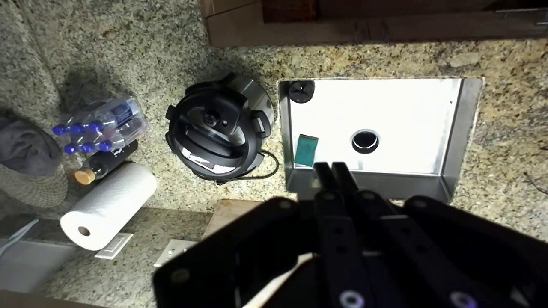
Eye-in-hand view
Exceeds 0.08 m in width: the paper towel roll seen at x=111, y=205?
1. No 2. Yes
2.

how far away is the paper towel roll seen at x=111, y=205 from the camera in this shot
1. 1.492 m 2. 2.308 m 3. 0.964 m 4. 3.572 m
3.

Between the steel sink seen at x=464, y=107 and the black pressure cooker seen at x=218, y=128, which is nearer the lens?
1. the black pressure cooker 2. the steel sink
1.

